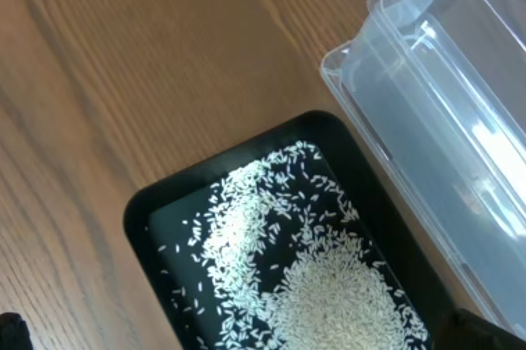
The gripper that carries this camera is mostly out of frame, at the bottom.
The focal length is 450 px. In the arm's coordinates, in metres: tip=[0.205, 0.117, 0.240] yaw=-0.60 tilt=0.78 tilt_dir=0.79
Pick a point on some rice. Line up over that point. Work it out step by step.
Rice: at (337, 322)
Spot straight below the gripper: (165, 323)
Offset right in the image ≈ 0.131 m
Offset up in the image ≈ 0.002 m
Image right, in the arm's axes = (cos(yaw), sin(yaw)) = (cos(-0.60), sin(-0.60)) = (0.825, -0.565)
Image up, in the arm's axes = (-sin(yaw), cos(yaw)) = (0.565, 0.825)
Move = offset right × image right + offset up × image up = 0.131 × (0.825, -0.565) + 0.002 × (0.565, 0.825) = (0.109, -0.072) m
Goal = tip + move = (0.205, 0.117) + (0.109, -0.072) = (0.314, 0.045) m
Length of the move = √(0.109² + (-0.072)²) = 0.131 m
Lined up before the move (within 0.02 m)? 0.131 ≥ 0.02, so no
